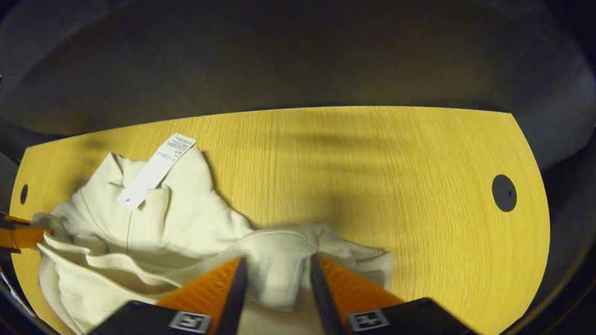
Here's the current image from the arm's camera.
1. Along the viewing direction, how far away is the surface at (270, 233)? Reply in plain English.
The surface at (270, 233) is at a depth of 15.4 centimetres.
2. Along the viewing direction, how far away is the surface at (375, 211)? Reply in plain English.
The surface at (375, 211) is at a depth of 18.5 centimetres.
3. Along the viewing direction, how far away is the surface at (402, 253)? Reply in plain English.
The surface at (402, 253) is at a depth of 16.5 centimetres.
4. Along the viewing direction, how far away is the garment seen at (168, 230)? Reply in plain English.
The garment seen at (168, 230) is at a depth of 16.9 centimetres.
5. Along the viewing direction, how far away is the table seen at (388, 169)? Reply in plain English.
The table seen at (388, 169) is at a depth of 20.4 centimetres.
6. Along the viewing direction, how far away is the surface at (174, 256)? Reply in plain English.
The surface at (174, 256) is at a depth of 15.8 centimetres.
